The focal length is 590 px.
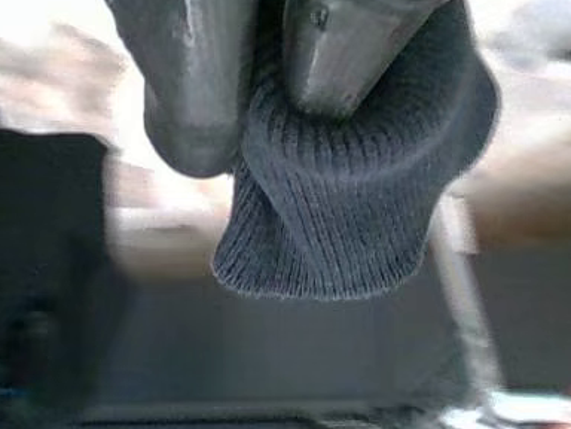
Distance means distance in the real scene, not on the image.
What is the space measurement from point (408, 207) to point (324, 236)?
0.012m

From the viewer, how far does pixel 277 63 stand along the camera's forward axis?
0.067 meters

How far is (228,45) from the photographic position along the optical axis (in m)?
0.060

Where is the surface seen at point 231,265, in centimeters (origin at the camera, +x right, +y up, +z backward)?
(-1.0, -0.9, -10.3)

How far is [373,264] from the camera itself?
9.5 centimetres

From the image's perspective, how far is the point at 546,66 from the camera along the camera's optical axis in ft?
3.814

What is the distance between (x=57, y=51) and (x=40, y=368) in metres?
0.579

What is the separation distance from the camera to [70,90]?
117.0 centimetres

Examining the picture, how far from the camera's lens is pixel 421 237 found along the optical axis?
97 mm

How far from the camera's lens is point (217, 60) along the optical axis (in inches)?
2.41

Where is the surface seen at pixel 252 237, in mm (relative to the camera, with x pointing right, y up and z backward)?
(-6, -4, -97)

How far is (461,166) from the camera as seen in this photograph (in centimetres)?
9.4

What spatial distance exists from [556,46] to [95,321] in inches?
37.72

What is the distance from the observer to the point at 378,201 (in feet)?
0.260

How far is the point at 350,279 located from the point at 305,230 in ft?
0.057

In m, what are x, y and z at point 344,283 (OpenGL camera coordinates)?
(0.010, -0.012, -0.100)

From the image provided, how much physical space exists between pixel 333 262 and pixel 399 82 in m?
0.033
